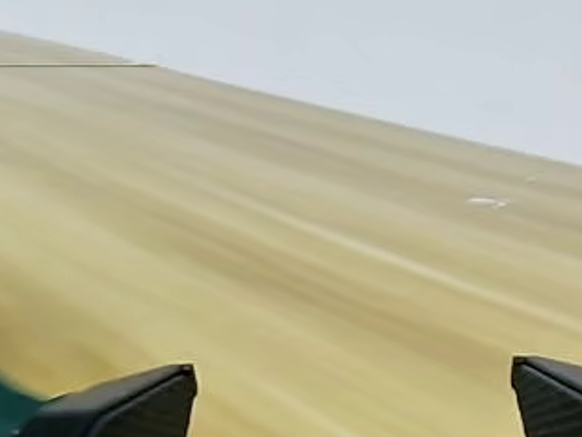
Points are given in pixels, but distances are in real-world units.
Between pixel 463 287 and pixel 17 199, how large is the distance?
0.330 meters

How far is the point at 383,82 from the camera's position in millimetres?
754

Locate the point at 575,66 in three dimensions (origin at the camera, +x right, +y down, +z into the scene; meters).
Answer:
(0.307, -0.165, 0.609)

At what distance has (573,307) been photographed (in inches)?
12.98

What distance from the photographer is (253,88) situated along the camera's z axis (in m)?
0.879

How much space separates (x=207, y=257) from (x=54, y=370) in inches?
5.27

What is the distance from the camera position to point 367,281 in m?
0.356

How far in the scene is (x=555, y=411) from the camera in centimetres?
7.5

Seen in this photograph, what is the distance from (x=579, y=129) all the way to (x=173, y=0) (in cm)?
59.7

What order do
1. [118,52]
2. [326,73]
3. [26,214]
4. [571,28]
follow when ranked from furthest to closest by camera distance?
[118,52]
[326,73]
[571,28]
[26,214]

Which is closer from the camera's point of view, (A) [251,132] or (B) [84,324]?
(B) [84,324]

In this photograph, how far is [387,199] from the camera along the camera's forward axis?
0.501 metres

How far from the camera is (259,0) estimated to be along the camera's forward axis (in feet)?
2.714

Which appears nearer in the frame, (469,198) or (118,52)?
(469,198)

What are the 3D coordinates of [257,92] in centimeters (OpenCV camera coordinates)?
(-4.5, -18.2, 89.3)

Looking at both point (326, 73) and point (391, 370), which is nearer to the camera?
point (391, 370)

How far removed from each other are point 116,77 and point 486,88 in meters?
0.548

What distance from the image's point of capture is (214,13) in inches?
34.37

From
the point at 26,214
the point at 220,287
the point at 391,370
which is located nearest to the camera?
the point at 391,370

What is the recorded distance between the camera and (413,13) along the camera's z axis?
707mm

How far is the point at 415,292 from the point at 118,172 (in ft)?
0.979

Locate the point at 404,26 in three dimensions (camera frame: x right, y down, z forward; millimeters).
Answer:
(140, -229, 718)

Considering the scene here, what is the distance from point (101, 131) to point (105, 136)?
0.021 metres
